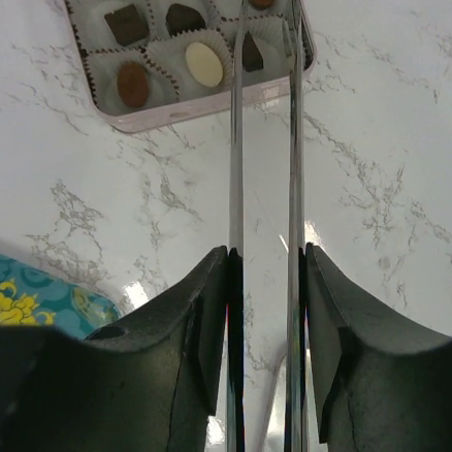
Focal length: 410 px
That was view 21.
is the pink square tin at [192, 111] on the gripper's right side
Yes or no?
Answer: No.
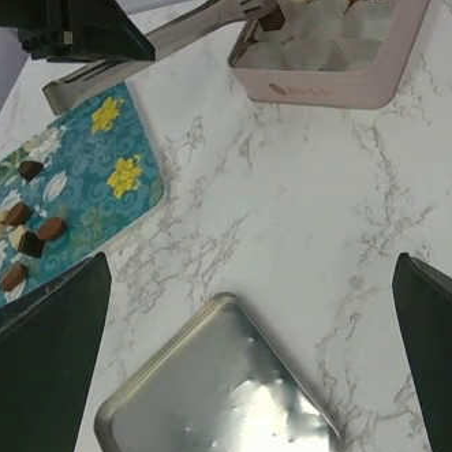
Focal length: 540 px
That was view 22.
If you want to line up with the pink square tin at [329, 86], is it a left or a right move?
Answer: Right.
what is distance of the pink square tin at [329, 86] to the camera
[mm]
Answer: 538 millimetres.
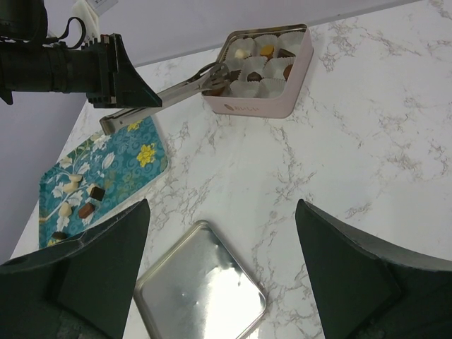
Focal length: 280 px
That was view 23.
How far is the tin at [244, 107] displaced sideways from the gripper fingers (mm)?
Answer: 41 millimetres to the right.
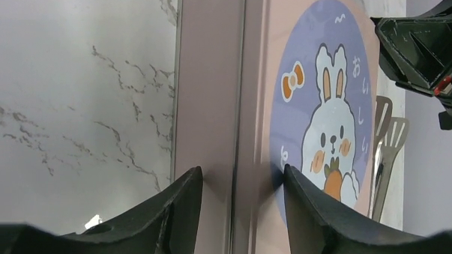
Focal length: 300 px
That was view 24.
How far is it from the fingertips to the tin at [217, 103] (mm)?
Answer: 36 millimetres.
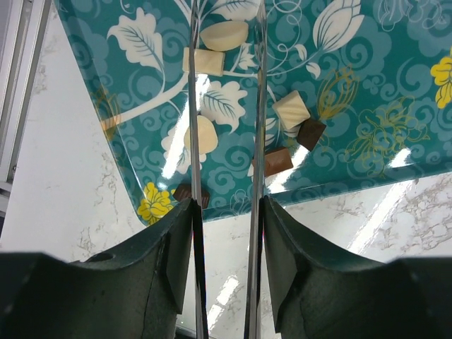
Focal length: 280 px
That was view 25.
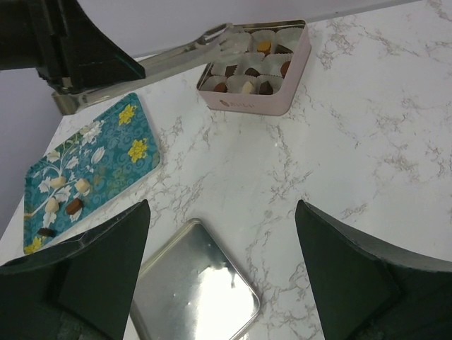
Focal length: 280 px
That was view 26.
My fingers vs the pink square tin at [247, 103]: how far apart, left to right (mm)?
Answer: 46 millimetres to the right.
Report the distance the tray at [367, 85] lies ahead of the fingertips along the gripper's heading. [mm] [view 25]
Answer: 138 millimetres.
